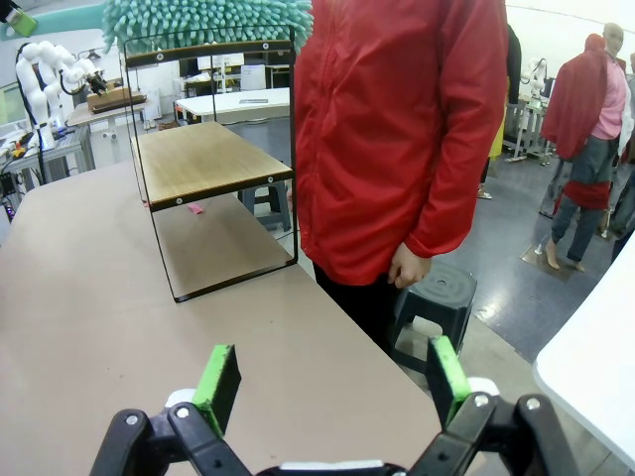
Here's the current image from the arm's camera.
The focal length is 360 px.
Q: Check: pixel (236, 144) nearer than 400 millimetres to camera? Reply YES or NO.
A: NO.
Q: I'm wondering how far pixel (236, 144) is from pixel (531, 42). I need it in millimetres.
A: They're about 6232 millimetres apart.
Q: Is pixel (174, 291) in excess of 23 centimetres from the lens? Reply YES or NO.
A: YES.
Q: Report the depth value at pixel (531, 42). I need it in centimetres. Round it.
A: I'd say 446 centimetres.
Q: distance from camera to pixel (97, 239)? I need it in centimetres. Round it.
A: 64 centimetres, roughly.
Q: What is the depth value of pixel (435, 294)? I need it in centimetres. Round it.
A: Somewhere near 123 centimetres.
